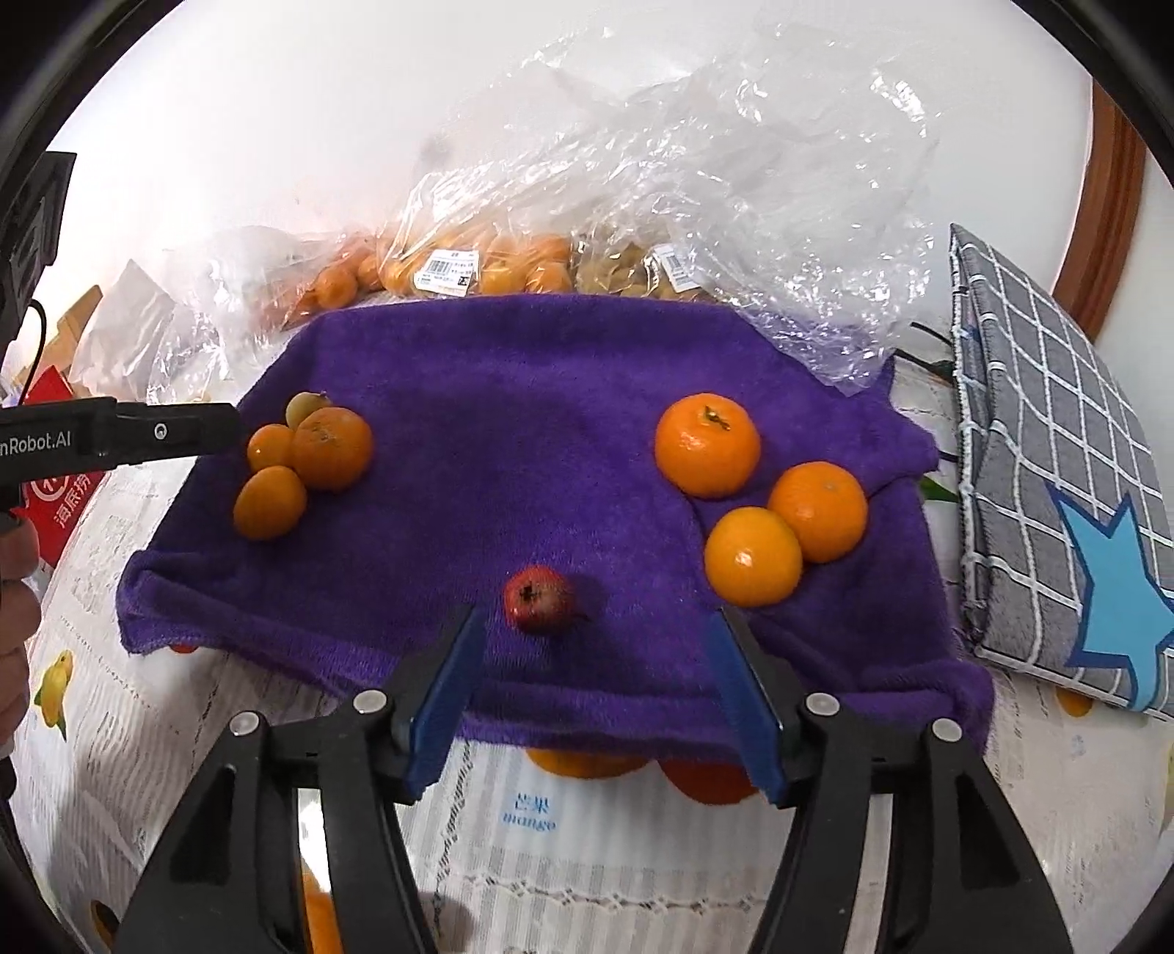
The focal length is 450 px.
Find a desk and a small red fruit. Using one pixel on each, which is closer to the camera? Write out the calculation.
Desk: at (624, 867), depth ≈ 10.4 cm
Small red fruit: at (538, 599), depth ≈ 13.9 cm
Depths: 10.4 < 13.9
Closer to the camera: desk
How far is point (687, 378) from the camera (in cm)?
23.0
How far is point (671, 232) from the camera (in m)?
0.23
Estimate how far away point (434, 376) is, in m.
0.24
